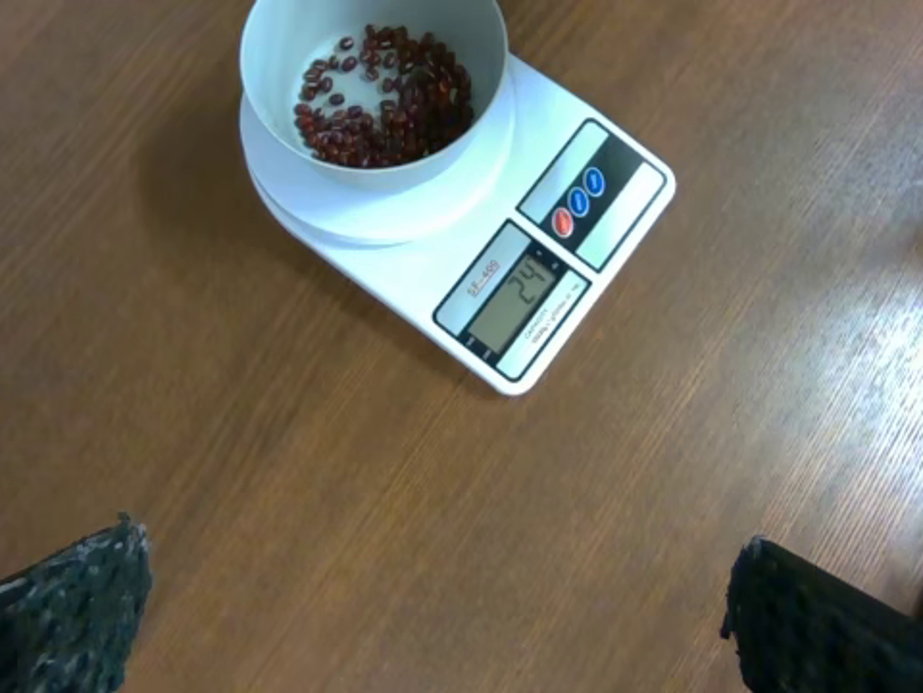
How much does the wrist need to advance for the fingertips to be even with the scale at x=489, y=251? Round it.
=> ~10 inches
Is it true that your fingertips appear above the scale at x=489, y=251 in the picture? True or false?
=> False
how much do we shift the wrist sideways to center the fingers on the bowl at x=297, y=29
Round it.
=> Left: 3 inches
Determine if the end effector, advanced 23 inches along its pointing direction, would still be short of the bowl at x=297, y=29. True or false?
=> False
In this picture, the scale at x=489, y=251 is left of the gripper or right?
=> Right
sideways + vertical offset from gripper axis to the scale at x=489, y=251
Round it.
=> Right: 1 inch, down: 1 inch
